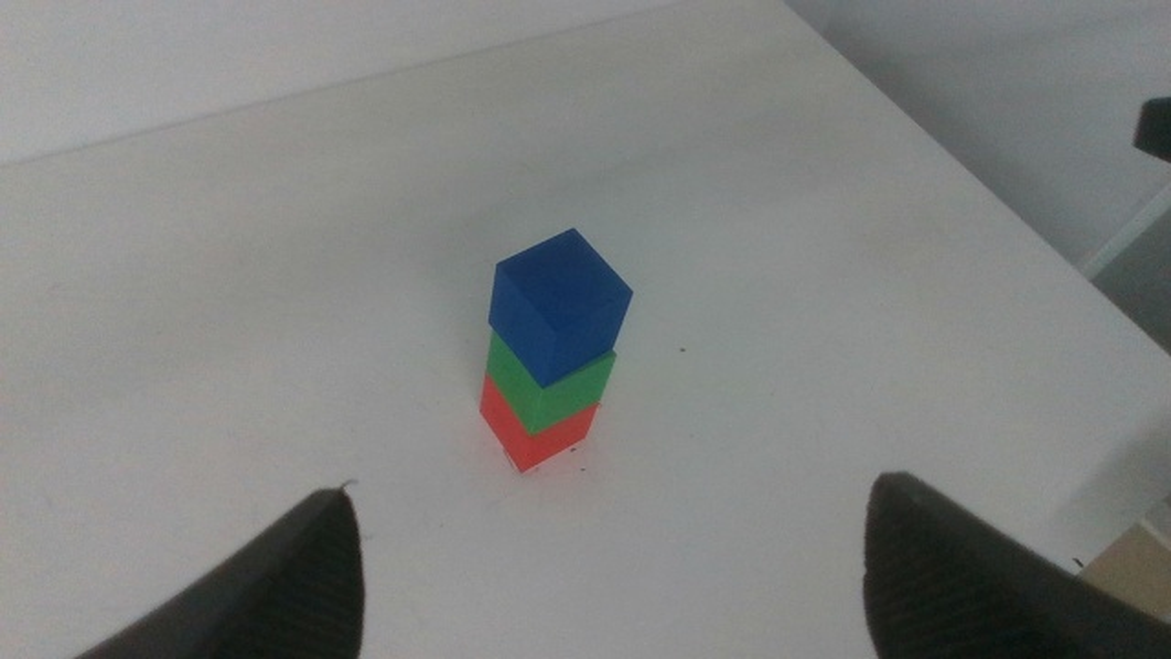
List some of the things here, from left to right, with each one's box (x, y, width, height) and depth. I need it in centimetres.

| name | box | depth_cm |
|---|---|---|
| green cube | [487, 331, 130, 103] | 44.8 |
| blue cube | [489, 229, 144, 157] | 40.0 |
| cardboard box | [1080, 496, 91, 126] | 55.0 |
| black object | [1134, 97, 37, 66] | 35.0 |

